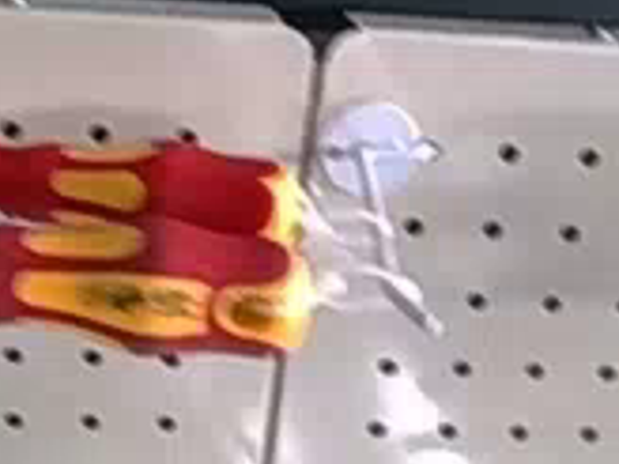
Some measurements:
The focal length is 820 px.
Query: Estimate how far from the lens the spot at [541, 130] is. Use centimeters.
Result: 29.6 centimeters or so.
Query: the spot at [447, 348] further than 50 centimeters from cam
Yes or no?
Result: no
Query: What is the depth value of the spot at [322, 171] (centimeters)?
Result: Depth: 28.3 centimeters.
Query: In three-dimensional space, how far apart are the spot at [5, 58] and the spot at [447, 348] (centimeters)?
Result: About 19.5 centimeters apart.
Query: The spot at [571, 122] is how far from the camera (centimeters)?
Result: I'd estimate 29.7 centimeters.
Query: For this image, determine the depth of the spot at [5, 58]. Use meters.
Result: It's roughly 0.249 meters from the lens.
